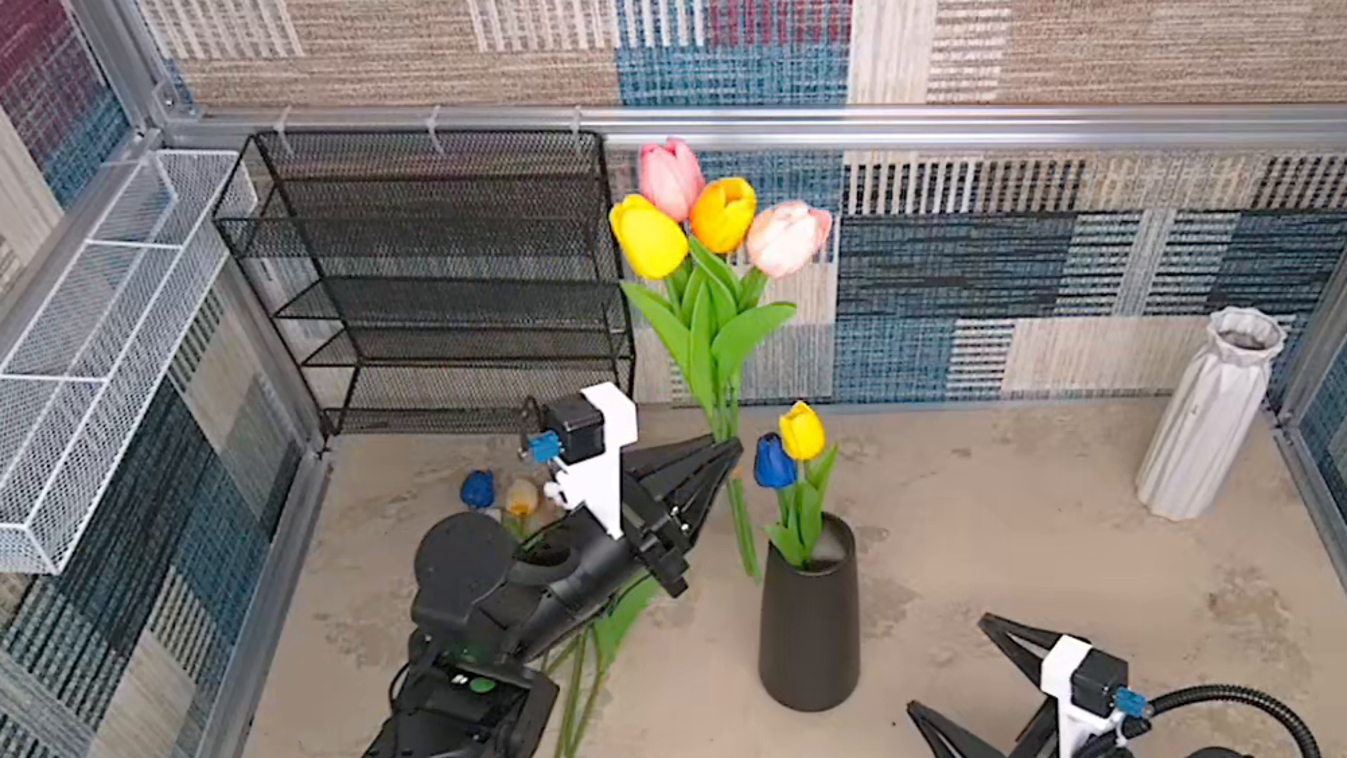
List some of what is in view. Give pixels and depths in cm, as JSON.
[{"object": "black tapered vase", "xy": [809, 624], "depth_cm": 91.3}, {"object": "white ribbed vase", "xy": [1194, 447], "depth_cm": 105.0}]
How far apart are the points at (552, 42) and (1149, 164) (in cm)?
60.6
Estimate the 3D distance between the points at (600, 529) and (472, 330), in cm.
61.3
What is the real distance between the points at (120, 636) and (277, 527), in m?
0.302
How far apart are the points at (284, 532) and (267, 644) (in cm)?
17.3
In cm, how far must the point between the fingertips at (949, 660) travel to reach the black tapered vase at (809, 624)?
18.2
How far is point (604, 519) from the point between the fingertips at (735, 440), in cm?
11.1
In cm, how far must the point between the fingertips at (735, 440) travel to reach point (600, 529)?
11.2
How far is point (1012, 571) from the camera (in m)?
1.082
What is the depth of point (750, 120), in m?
1.376
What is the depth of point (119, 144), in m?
0.917
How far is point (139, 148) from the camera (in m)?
0.919
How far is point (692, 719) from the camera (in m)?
0.978
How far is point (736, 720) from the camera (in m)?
0.972
